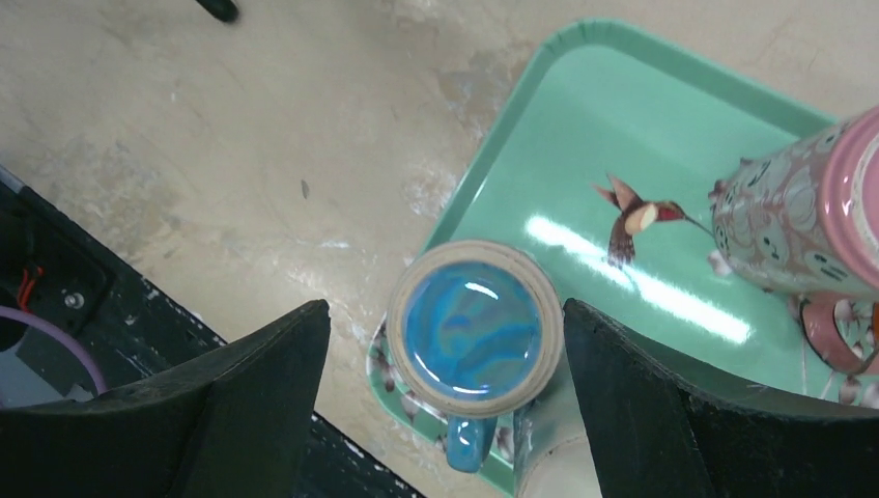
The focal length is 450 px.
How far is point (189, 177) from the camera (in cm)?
37.2
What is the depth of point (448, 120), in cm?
32.8
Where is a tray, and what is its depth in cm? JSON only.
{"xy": [630, 109], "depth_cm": 30.0}
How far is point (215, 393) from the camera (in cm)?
7.8
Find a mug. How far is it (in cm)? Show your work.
Location: (474, 310)
Endpoints: (431, 249), (518, 407)
Span in pixels = √((518 - 431)² + (407 - 249)²) = 180 px
Actual span ≈ 8.1 cm
Depth = focal length × actual span / span in pixels = 450 × 8.1 / 180 = 20.2 cm
